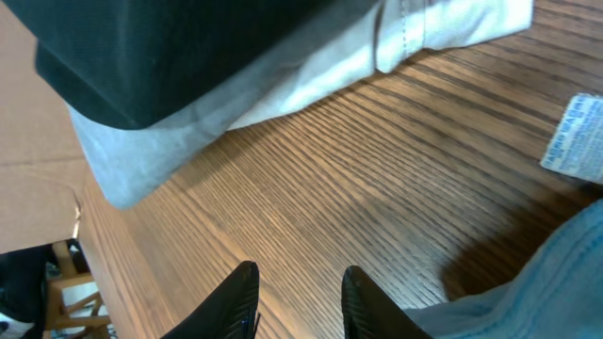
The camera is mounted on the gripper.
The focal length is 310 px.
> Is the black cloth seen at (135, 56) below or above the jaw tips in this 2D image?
above
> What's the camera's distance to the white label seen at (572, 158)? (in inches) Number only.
4.1
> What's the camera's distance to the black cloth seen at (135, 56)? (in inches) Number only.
3.9
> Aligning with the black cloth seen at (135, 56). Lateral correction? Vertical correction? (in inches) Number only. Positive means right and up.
-2.1, +2.4
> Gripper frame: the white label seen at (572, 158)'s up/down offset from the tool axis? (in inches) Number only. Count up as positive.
+1.2
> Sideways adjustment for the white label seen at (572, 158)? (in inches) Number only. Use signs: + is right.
+3.7
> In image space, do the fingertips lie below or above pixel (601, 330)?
above
